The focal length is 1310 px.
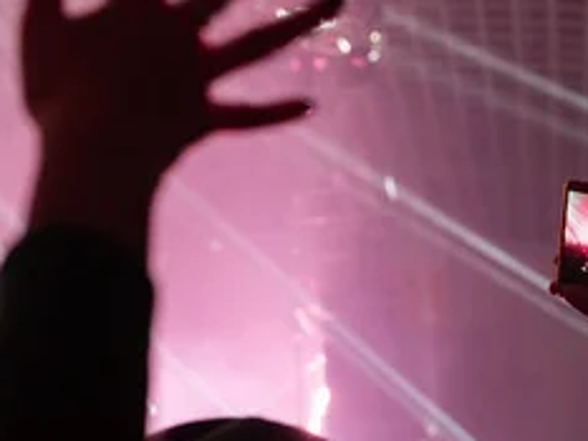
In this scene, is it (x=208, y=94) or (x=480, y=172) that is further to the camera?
(x=480, y=172)

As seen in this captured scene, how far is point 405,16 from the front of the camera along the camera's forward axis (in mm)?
8920

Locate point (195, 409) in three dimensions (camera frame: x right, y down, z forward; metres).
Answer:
(-1.11, 2.14, 14.68)

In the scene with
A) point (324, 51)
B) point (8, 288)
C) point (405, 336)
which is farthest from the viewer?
point (405, 336)

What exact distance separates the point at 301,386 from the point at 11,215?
370cm

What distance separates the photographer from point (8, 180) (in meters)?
12.8

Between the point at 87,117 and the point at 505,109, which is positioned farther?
the point at 505,109

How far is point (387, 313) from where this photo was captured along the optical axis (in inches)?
562

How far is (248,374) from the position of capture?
14.9 meters

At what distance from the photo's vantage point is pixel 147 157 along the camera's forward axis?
2.40 feet

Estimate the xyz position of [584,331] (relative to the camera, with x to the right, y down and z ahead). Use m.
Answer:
(3.19, 1.23, 14.57)

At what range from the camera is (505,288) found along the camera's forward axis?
14.8 m

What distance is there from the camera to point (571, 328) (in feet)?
48.3

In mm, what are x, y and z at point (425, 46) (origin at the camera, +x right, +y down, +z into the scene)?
(921, -1225, 9402)

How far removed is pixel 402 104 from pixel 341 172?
1.88m

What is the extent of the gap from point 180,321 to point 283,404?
154 cm

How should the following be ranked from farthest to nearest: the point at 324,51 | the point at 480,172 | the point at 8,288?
the point at 480,172
the point at 324,51
the point at 8,288

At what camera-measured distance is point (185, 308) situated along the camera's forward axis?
14.9 metres

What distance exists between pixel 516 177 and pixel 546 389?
11.5ft

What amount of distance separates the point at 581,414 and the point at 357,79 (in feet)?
20.0

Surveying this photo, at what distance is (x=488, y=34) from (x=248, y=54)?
27.9ft

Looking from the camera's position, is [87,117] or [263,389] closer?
[87,117]

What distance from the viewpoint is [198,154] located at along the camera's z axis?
42.6ft
